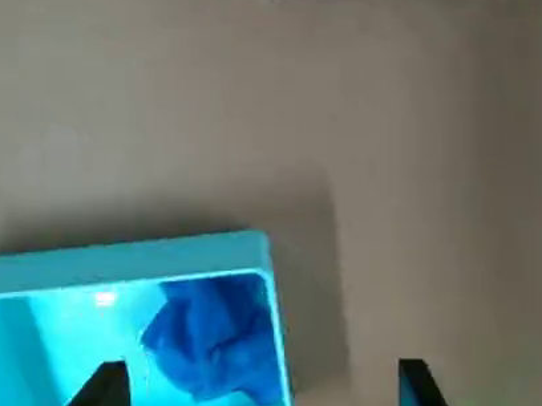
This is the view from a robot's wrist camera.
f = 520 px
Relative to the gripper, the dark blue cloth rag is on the left.
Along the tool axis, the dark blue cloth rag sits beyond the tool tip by 325 mm.
